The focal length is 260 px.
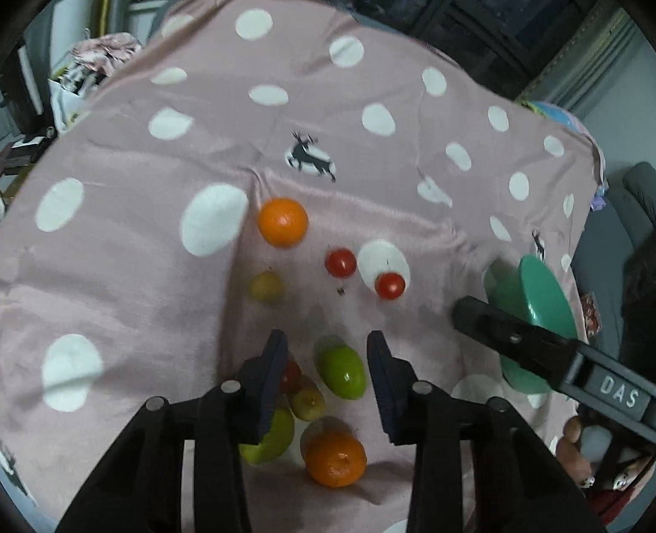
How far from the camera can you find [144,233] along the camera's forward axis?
0.190 metres

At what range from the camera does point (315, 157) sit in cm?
32.5

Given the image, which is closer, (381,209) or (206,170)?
(206,170)

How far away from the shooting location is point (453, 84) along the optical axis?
43.2 centimetres

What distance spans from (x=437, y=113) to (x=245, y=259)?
0.492 meters

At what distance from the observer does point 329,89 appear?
0.399 metres

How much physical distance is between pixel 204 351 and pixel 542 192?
2.450 ft

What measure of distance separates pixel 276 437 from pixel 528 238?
648 millimetres

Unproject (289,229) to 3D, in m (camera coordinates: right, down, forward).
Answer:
(-0.032, -0.031, 0.216)

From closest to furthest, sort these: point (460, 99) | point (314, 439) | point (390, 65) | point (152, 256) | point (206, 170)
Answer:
point (314, 439), point (152, 256), point (206, 170), point (390, 65), point (460, 99)

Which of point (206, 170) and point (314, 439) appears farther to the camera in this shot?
point (206, 170)

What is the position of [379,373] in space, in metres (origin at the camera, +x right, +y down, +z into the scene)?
(0.020, 0.041, 0.094)

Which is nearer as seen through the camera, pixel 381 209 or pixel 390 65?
pixel 381 209

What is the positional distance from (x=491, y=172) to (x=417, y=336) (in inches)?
18.70

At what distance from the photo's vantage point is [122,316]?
154 mm

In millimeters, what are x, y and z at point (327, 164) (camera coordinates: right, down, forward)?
(-1, -134, 326)

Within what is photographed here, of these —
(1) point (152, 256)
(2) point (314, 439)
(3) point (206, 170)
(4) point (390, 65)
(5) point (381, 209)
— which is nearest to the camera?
(2) point (314, 439)

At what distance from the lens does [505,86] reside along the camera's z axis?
0.943 metres

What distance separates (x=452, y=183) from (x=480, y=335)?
0.400 m

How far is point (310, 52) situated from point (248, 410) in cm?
53.2

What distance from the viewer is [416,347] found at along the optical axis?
9.45 inches

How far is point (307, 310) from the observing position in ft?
0.723

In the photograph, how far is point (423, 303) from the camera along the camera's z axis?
0.272 metres
